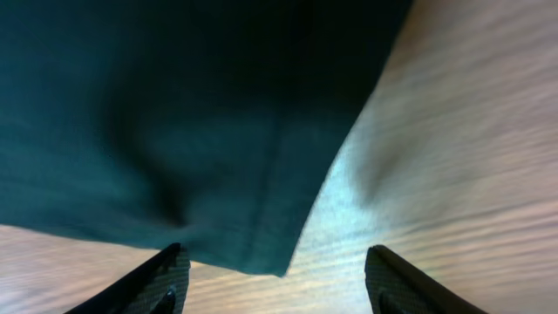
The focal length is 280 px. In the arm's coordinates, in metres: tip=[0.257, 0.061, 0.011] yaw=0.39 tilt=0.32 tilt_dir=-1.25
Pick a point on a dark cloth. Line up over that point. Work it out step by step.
Dark cloth: pixel (183, 101)
Going straight down, the gripper lands at: (277, 213)
Error right in the image ≈ -0.026 m
Error up in the image ≈ 0.049 m
Image right, in the arm's axes = (cos(yaw), sin(yaw)) = (cos(0.39), sin(0.39)) = (0.925, 0.380)
Image up, in the arm's axes = (-sin(yaw), cos(yaw)) = (-0.380, 0.925)
Move = error right × image right + error up × image up = -0.026 × (0.925, 0.380) + 0.049 × (-0.380, 0.925) = (-0.043, 0.035) m
New position = tip + move = (0.257, 0.061) + (-0.043, 0.035) = (0.214, 0.096) m
Length of the move = √((-0.043)² + 0.035²) = 0.055 m
Lined up already (within 0.02 m)? 0.055 ≥ 0.02, so no
